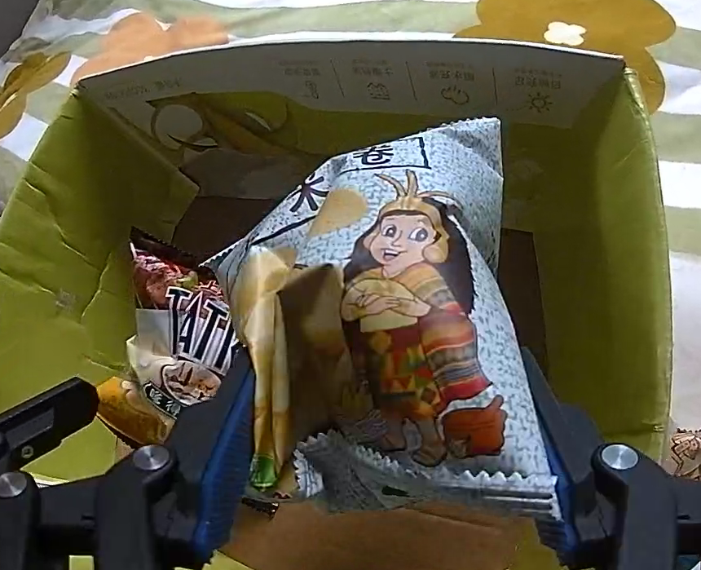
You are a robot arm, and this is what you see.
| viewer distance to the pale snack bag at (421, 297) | 3.8 inches |
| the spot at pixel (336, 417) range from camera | 4.2 inches |
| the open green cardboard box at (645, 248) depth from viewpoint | 4.8 inches |
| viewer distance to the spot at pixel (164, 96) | 9.5 inches |
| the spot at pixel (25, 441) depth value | 4.6 inches |
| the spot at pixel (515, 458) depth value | 3.3 inches |
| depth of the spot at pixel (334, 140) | 9.1 inches |
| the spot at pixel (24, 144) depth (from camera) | 22.9 inches |
